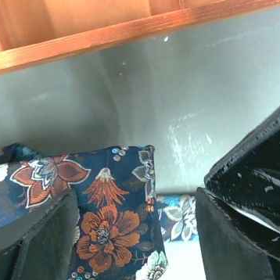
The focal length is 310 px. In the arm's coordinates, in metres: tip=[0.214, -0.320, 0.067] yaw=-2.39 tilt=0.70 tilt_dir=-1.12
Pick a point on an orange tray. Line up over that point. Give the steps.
Orange tray: at (74, 39)
Going straight down, the gripper lands at: (135, 196)
Offset right in the picture ≈ -0.026 m
Offset up in the picture ≈ 0.073 m
Picture right, in the arm's axes = (cos(yaw), sin(yaw)) = (cos(-2.39), sin(-2.39)) = (-0.731, -0.683)
Picture up, in the arm's axes = (-sin(yaw), cos(yaw)) = (0.683, -0.731)
Move = offset right * picture right + offset up * picture up = -0.026 * (-0.731, -0.683) + 0.073 * (0.683, -0.731) = (0.069, -0.036) m
Target = tip + move = (0.214, -0.320) + (0.069, -0.036) = (0.283, -0.356) m
Length of the move = sqrt(0.069^2 + (-0.036)^2) = 0.078 m
Lined up before moving (within 0.02 m)? 0.078 >= 0.02, so no
